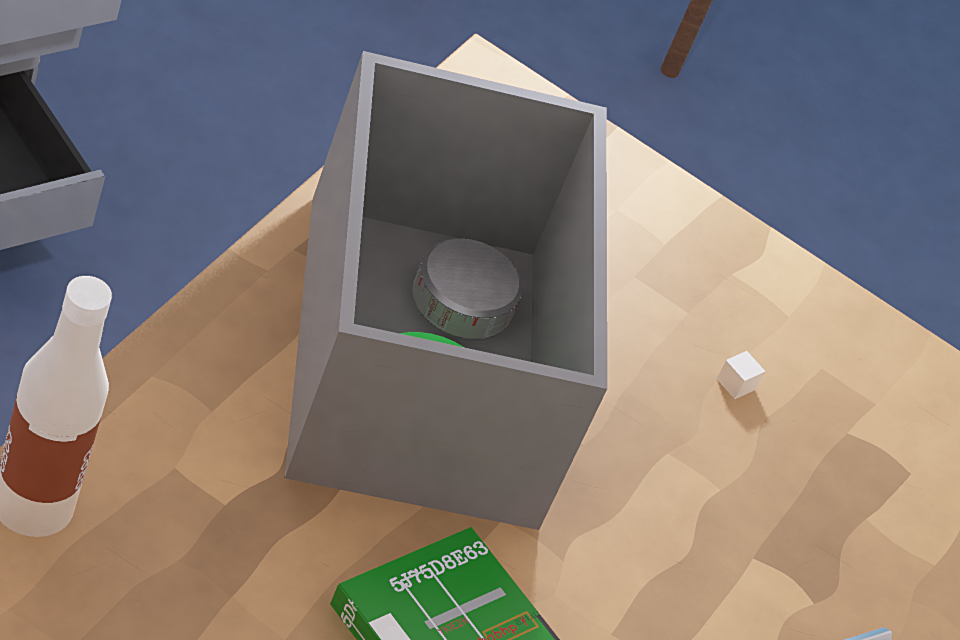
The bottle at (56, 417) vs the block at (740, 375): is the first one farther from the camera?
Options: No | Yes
No
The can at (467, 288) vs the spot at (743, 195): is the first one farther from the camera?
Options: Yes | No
No
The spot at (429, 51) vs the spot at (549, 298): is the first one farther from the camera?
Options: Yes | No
Yes
